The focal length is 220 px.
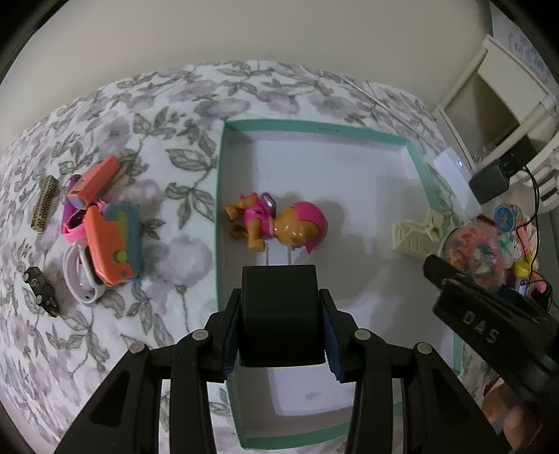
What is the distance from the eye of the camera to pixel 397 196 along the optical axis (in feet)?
0.705

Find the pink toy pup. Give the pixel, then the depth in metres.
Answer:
(280, 226), 0.153 metres

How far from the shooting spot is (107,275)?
0.127 m

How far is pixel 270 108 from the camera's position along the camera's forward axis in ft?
0.777

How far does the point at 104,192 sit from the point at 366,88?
42.8 centimetres

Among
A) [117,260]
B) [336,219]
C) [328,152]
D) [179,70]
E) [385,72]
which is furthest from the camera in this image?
[385,72]

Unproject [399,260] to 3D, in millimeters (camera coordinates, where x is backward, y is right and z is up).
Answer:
(-191, 121, -20)

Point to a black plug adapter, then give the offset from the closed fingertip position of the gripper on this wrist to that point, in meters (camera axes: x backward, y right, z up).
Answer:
(280,304), offset (0.037, 0.001, 0.006)

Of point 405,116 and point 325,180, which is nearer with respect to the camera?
point 325,180

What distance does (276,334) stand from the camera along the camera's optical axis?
0.292ft

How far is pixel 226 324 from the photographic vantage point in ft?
0.267

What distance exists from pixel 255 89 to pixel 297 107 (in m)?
0.068

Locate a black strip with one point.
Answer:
[40, 292]

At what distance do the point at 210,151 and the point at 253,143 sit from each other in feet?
0.151

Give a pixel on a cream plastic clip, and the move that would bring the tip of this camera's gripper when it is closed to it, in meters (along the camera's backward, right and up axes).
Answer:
[416, 235], offset (-0.043, 0.130, 0.039)

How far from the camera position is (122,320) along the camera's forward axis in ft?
0.473

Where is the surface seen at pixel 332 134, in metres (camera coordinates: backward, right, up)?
(-0.214, 0.060, 0.117)

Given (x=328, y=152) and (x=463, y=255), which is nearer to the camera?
(x=463, y=255)

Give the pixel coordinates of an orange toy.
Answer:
(108, 251)

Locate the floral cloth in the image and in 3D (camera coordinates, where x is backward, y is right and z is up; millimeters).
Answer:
[168,104], at (-224, -152, 187)

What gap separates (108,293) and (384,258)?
0.265 meters

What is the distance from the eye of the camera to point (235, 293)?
104 millimetres

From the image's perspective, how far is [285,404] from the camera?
0.458 feet
